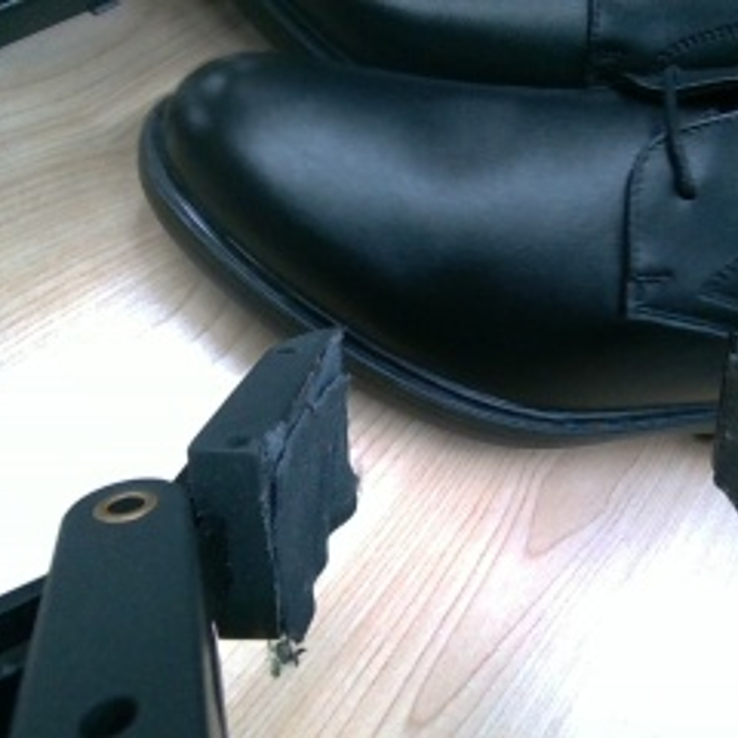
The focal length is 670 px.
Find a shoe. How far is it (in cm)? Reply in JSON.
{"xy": [536, 238], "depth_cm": 17.2}
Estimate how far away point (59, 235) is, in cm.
18.9
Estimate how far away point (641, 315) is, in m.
0.175
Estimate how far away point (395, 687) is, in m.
0.177
